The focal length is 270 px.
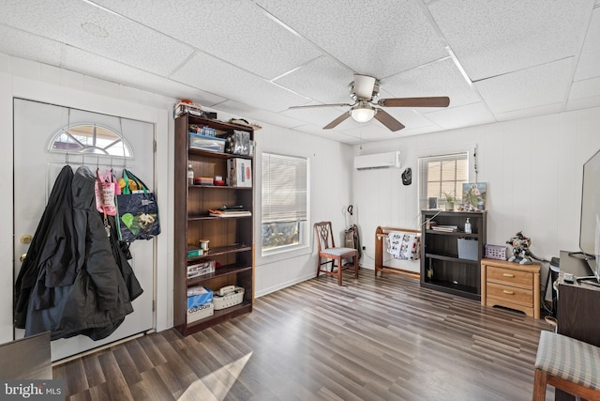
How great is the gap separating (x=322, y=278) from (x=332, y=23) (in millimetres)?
3797

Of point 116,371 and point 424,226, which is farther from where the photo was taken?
point 424,226

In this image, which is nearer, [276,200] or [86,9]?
[86,9]

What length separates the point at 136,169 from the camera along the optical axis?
2.64 m

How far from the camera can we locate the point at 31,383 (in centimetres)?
90

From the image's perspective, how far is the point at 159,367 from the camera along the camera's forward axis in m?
2.21

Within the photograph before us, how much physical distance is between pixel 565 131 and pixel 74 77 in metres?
5.23

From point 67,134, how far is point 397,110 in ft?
10.8

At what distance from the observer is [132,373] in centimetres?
213

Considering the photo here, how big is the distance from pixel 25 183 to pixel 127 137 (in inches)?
32.6

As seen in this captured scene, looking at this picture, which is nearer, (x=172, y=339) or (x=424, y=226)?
(x=172, y=339)

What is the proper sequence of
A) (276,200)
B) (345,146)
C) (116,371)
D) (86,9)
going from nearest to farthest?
(86,9) < (116,371) < (276,200) < (345,146)

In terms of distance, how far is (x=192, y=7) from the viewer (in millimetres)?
1472

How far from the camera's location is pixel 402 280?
14.6 ft

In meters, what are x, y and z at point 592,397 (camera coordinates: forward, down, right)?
(1.37, 1.00, 1.48)

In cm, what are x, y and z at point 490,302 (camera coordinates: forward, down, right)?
(344, 131, 244)

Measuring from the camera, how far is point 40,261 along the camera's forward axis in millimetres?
1980

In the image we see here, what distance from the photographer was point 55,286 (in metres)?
2.00

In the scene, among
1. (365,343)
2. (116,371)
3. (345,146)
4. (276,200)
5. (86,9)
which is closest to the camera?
(86,9)

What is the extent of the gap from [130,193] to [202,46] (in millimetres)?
1522

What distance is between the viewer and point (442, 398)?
188 centimetres

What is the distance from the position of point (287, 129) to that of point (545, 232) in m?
3.70

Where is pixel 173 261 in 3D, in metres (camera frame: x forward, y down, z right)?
(2.88, 0.65, -1.35)
